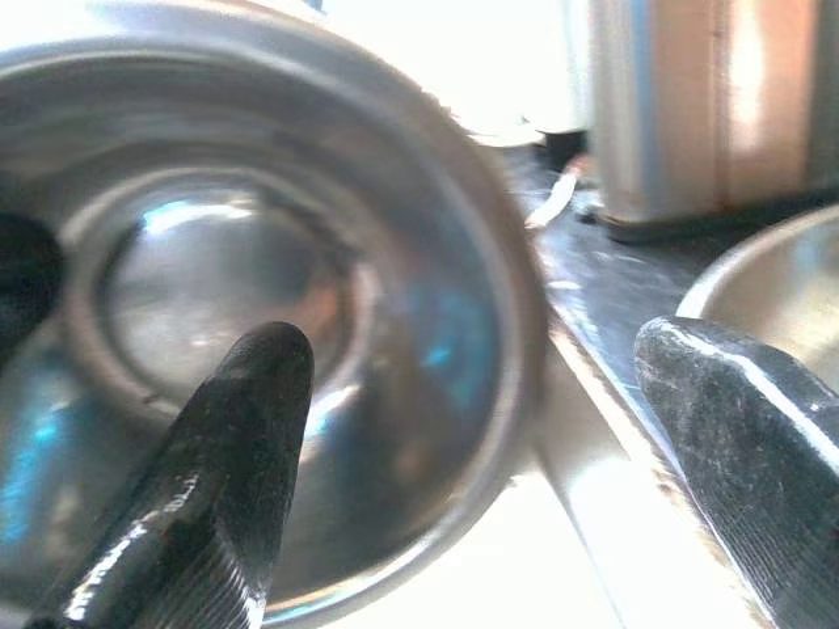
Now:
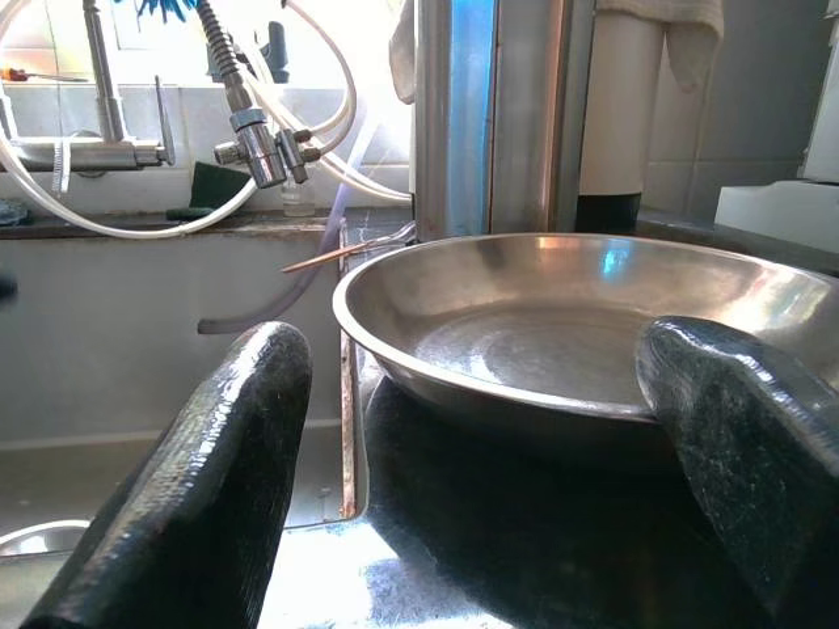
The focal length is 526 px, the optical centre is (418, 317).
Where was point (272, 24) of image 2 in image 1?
out of view
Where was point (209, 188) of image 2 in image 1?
hidden
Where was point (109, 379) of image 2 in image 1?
hidden
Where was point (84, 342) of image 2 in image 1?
hidden
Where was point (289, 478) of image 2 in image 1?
on the gripper
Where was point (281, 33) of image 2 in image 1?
out of view
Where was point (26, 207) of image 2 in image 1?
hidden
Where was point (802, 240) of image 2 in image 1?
out of view
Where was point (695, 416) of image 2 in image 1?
on the gripper
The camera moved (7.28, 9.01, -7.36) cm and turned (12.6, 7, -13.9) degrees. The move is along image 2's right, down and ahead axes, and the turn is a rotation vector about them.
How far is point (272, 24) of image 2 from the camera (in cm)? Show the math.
In image 1: out of view, so can't triangulate
Depth ~ 53.0 cm
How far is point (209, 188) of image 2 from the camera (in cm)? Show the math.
In image 1: hidden, so can't triangulate
Depth ~ 52.9 cm
